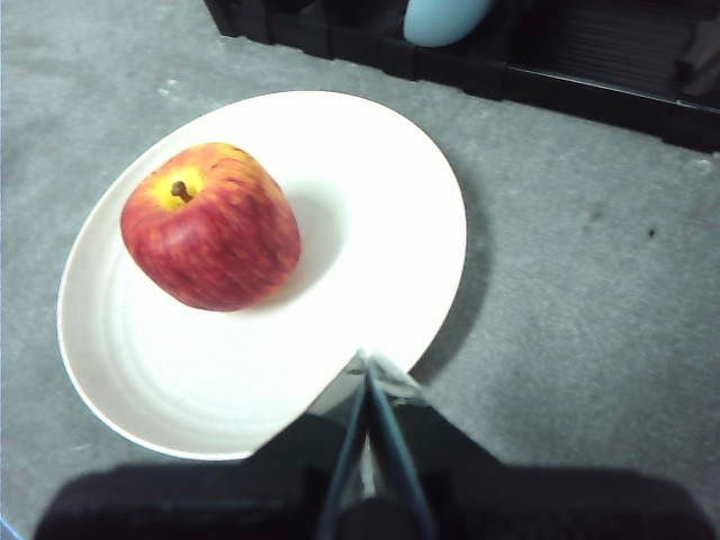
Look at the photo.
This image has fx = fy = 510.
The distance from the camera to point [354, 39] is 12.5 in.
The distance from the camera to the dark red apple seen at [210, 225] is 7.9 in.
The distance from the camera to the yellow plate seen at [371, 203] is 10.6 in.
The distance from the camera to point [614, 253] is 9.2 in.
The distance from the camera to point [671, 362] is 8.1 in.
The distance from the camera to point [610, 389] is 8.0 in.
